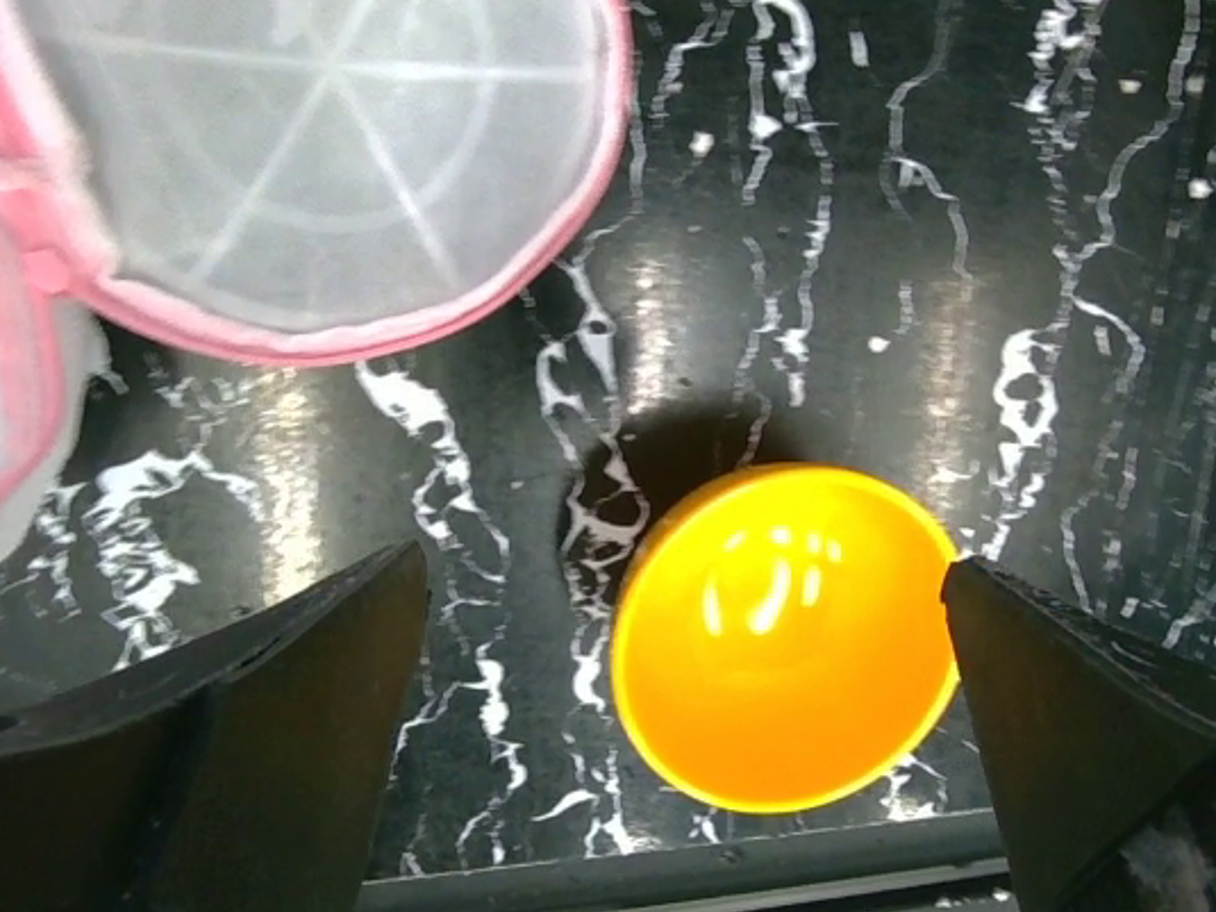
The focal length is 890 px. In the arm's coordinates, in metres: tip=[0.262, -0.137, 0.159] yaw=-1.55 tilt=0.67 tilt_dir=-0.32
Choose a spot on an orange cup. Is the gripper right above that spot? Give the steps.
Orange cup: at (783, 660)
Where the gripper would land: (577, 406)
Offset right in the image ≈ 0.064 m
Offset up in the image ≈ -0.085 m
Image right, in the arm's axes = (cos(yaw), sin(yaw)) = (cos(-1.55), sin(-1.55)) = (0.021, -1.000)
Image up, in the arm's axes = (-sin(yaw), cos(yaw)) = (1.000, 0.021)
Move = offset right × image right + offset up × image up = 0.064 × (0.021, -1.000) + (-0.085) × (1.000, 0.021) = (-0.084, -0.066) m
Target = tip + move = (0.262, -0.137) + (-0.084, -0.066) = (0.178, -0.203) m
Length of the move = √((-0.084)² + (-0.066)²) = 0.107 m
Lined up (within 0.02 m)? 0.107 ≥ 0.02, so no
